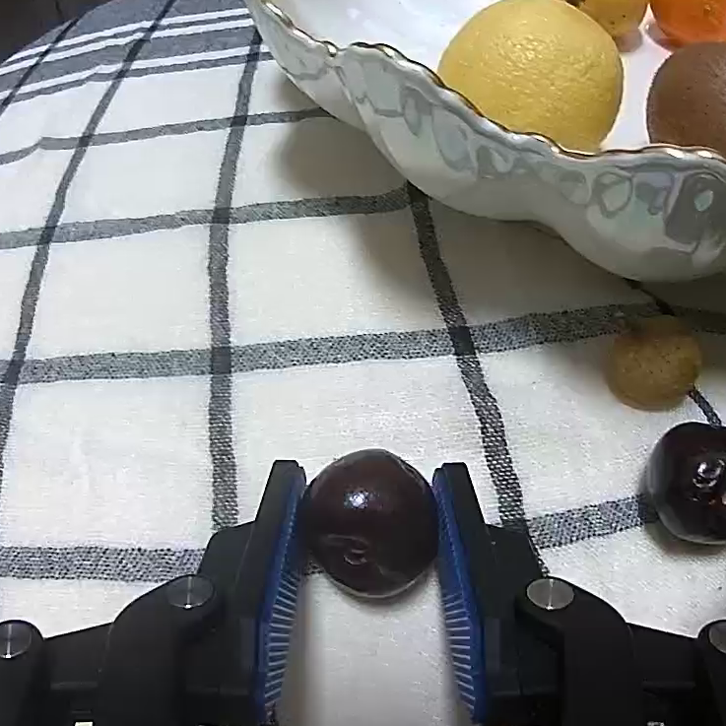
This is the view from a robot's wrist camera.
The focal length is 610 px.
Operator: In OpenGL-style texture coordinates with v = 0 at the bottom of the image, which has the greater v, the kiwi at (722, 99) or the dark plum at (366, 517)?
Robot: The kiwi.
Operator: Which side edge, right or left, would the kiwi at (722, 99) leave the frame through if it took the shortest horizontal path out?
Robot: Right.
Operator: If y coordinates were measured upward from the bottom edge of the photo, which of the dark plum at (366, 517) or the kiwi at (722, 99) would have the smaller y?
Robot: The dark plum.
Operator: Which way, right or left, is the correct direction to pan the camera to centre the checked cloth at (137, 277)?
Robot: Left.
